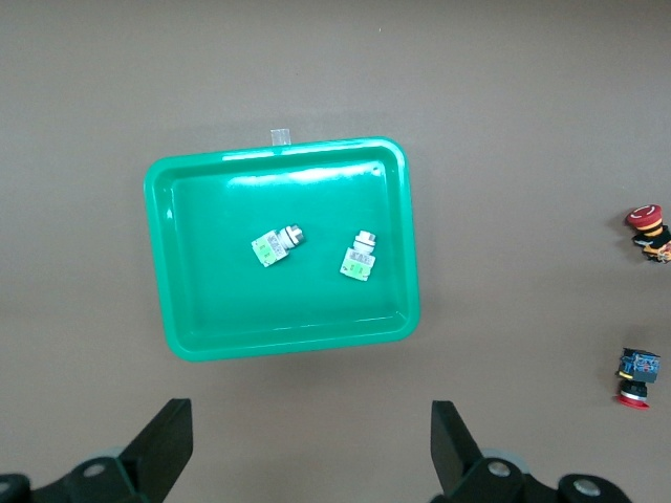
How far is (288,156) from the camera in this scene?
1.677ft

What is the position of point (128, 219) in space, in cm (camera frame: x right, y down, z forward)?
(-27.9, -4.9, 53.6)

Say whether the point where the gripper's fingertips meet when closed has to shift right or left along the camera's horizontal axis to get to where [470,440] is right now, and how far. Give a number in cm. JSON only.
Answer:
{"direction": "right", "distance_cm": 5.0}

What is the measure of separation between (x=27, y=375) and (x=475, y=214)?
65.2 cm

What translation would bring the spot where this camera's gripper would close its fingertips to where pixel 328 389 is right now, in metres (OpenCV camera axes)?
(-0.004, 0.125, 0.405)

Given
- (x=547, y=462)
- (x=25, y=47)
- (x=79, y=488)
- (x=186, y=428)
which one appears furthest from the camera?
(x=547, y=462)

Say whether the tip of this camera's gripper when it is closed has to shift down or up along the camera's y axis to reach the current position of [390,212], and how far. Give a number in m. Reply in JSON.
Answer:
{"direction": "up", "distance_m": 0.121}

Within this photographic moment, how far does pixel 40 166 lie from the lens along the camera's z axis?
1.724 ft

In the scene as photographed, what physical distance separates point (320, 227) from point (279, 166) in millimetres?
97

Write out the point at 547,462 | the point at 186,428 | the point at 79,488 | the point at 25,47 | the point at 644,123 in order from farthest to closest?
the point at 547,462
the point at 644,123
the point at 25,47
the point at 186,428
the point at 79,488

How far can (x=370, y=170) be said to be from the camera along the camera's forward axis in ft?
1.767

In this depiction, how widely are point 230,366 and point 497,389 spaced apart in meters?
0.379

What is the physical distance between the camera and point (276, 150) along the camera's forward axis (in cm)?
50.5

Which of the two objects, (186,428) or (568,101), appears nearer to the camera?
(186,428)

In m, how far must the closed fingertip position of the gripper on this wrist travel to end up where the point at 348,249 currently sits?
0.371

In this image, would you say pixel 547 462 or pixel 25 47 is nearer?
pixel 25 47

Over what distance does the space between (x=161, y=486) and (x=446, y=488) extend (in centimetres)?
8.8

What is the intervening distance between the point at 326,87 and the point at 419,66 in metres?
0.125

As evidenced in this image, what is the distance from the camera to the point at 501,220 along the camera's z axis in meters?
0.553

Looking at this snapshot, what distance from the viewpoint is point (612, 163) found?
0.550 meters

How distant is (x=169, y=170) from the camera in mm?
504

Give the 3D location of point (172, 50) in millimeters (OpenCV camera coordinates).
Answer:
(-213, -263, 516)

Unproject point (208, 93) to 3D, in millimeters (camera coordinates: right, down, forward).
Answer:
(-169, -210, 523)

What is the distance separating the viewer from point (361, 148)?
0.510 m

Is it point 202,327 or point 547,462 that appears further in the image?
point 547,462

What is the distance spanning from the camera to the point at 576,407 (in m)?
0.584

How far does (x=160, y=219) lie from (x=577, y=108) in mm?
566
